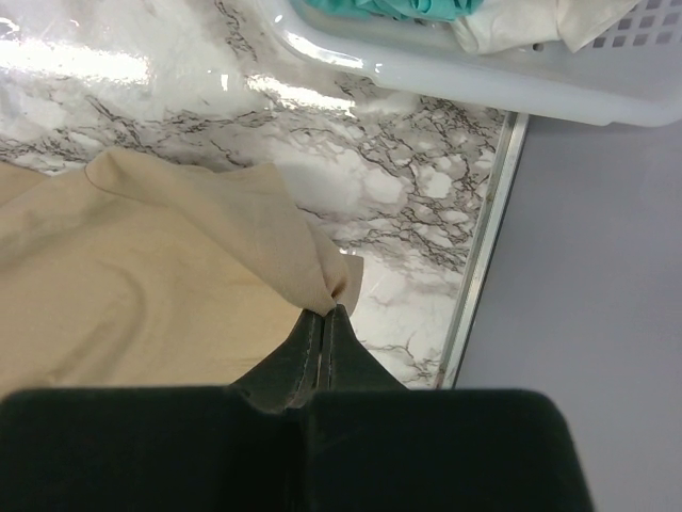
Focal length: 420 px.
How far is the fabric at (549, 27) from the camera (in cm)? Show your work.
Physical size: about 10.2 cm
Opposite edges: (453, 27), (609, 27)
Size in the image = 609 - 453 = 156 px
Distance = focal length * physical size / size in the image = 420 * 10.2 / 156 = 27.5 cm
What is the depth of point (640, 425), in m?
0.27
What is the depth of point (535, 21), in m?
0.29
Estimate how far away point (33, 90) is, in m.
0.26
